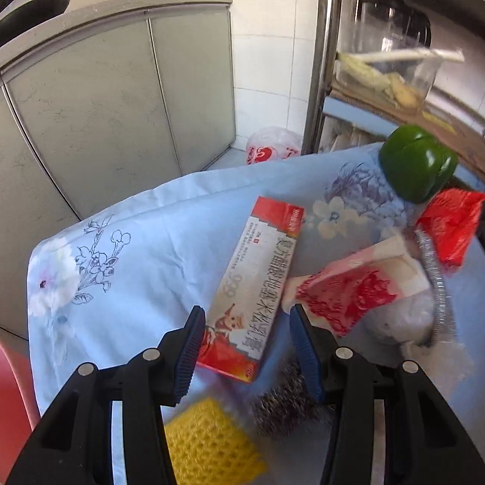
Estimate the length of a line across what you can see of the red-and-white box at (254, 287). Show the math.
Physical size ≈ 3.8 cm
Endpoints: (223, 277), (280, 296)
Apparent size = sqrt((280 - 223)^2 + (296 - 277)^2) = 60 px
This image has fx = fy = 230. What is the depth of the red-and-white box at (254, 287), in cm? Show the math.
Depth = focal length * physical size / apparent size = 230 * 3.8 / 60 = 14.6 cm
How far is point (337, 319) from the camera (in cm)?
12.7
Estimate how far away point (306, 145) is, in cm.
43.5
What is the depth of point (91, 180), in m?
0.464
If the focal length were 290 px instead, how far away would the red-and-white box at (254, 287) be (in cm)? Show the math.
Depth = focal length * physical size / apparent size = 290 * 3.8 / 60 = 18.4 cm
